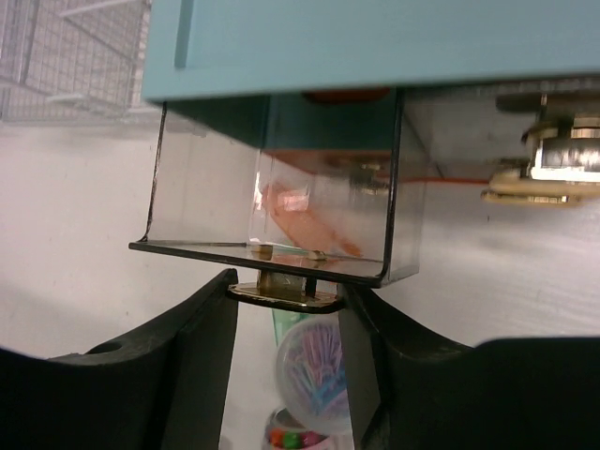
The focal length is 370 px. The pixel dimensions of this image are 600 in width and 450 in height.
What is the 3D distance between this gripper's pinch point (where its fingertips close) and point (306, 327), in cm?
6.2

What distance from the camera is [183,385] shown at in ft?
0.26

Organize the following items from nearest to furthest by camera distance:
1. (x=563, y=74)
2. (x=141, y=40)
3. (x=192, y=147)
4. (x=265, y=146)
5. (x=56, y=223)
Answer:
(x=563, y=74) → (x=192, y=147) → (x=265, y=146) → (x=141, y=40) → (x=56, y=223)

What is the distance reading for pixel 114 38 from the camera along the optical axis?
0.33 meters

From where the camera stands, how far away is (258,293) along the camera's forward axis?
0.12 metres

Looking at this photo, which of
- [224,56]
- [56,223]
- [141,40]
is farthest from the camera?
[56,223]

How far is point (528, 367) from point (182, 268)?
0.967ft

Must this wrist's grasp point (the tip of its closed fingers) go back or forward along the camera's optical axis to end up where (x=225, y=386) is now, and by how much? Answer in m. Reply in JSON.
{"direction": "back", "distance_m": 0.027}

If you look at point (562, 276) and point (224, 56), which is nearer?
point (224, 56)

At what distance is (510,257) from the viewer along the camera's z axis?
20.1 cm

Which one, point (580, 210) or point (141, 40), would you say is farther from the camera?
point (141, 40)

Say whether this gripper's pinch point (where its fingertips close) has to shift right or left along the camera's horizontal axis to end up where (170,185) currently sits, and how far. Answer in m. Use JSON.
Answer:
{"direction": "left", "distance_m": 0.043}

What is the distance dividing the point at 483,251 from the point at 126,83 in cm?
33.3

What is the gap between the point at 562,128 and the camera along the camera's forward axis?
0.300ft

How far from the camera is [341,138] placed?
0.16 metres

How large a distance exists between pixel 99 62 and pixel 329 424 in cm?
38.1

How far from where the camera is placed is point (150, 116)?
1.074 ft

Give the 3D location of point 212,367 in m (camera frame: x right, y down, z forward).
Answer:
(-0.025, 0.039, 0.103)

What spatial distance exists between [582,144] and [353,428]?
9.9 centimetres

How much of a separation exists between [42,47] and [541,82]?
1.636 feet

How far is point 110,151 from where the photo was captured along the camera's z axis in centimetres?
35.0

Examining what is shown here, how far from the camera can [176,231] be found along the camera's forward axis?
141 millimetres

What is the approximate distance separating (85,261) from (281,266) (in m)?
0.32

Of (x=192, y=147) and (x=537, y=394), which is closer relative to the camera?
(x=537, y=394)

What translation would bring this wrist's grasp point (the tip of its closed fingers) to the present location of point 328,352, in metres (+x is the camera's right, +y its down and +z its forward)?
(0.019, 0.046, 0.046)

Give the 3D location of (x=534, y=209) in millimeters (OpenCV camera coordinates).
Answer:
(125, -10, 197)

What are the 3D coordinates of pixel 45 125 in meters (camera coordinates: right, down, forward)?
(-0.280, -0.112, 0.399)
